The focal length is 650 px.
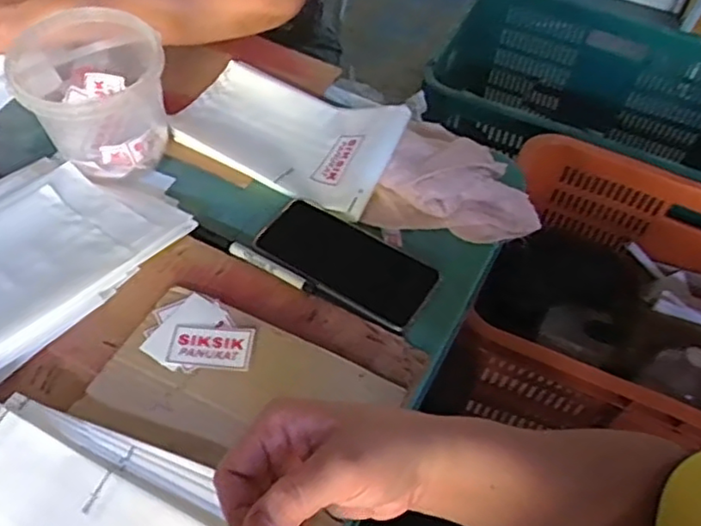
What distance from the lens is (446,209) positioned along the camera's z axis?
626mm

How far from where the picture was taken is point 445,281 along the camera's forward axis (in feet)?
1.919

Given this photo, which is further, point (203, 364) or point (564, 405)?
point (564, 405)

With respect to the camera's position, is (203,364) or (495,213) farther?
(495,213)

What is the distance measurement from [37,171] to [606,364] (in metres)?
0.810

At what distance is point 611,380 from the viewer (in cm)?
66.2

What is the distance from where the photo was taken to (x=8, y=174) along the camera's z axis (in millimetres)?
640

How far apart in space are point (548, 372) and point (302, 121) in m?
0.373

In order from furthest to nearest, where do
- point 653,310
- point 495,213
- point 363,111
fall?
point 653,310, point 363,111, point 495,213

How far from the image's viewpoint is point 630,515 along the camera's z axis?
38.4cm

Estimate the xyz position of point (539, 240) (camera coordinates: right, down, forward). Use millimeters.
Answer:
(252, -30, 866)

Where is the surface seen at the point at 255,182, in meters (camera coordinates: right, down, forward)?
(-0.095, -0.080, 0.652)

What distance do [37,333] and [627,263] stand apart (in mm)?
775

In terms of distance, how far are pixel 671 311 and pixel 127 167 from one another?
68.6 cm

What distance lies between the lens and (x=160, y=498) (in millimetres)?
436

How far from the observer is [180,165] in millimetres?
657

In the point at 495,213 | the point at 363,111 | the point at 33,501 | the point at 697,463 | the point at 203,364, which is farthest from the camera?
the point at 363,111

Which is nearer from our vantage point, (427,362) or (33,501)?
(33,501)

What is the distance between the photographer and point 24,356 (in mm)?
503

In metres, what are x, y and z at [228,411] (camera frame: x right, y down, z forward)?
(-0.093, 0.113, 0.494)

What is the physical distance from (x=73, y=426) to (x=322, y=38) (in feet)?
2.702

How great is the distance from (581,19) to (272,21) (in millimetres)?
617

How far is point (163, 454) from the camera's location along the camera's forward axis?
45.7cm
